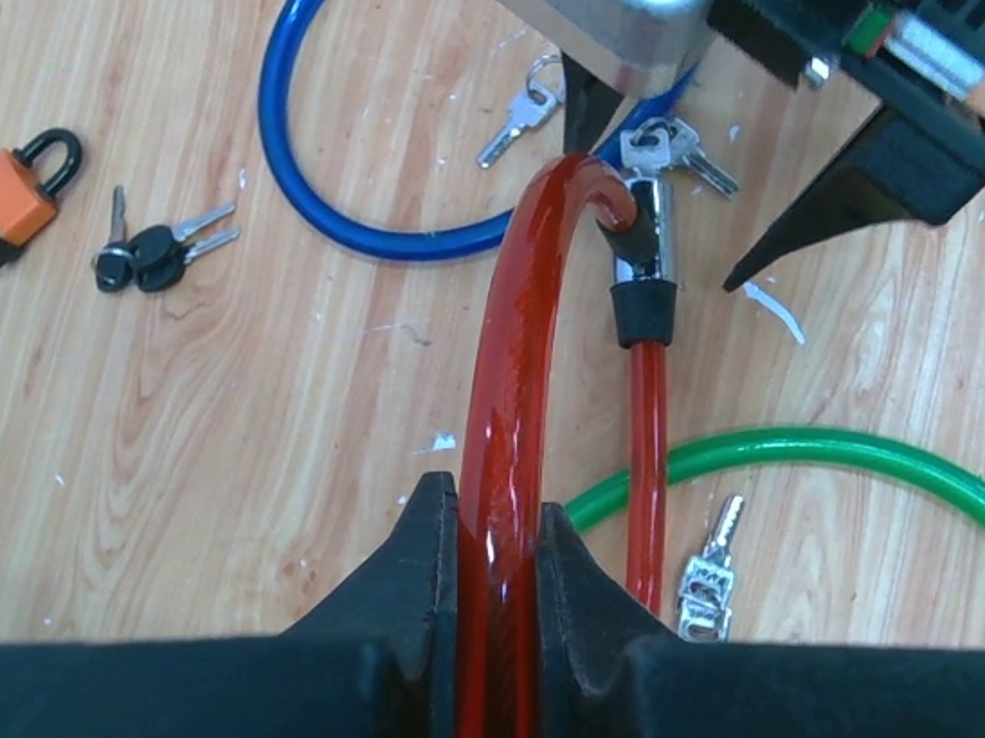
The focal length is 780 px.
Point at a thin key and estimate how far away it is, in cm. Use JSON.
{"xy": [533, 107], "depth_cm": 31.9}
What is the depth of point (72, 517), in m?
0.358
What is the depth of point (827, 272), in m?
0.283
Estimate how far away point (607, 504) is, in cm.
28.4
